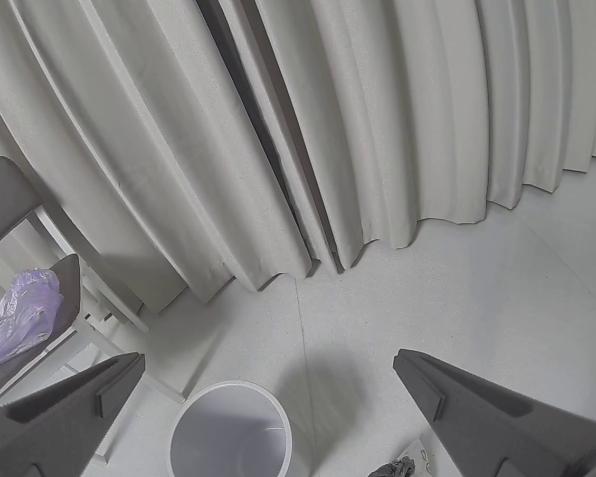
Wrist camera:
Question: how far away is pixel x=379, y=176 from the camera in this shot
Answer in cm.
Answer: Around 74 cm.

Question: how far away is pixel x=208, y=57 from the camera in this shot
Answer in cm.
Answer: Around 48 cm.

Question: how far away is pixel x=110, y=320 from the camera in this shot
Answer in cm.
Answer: Around 103 cm.

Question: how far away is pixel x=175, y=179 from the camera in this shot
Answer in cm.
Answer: Around 75 cm.

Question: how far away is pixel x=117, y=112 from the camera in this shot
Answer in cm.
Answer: Around 57 cm.

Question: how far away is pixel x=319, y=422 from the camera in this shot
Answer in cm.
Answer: Around 57 cm.

